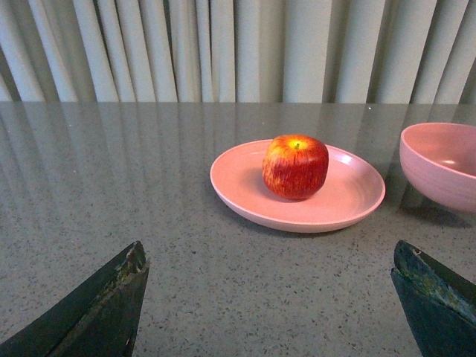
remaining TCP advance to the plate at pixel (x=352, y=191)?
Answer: 0.21 meters.
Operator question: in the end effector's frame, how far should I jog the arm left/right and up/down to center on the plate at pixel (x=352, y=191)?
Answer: Right: 0.12 meters, down: 0.11 meters.
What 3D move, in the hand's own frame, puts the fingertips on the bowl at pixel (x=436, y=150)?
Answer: Right: 0.24 meters, down: 0.08 meters, forward: 0.26 meters.
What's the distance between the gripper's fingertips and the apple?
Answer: 0.20 meters.
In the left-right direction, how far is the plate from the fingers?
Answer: Right: 0.12 meters.
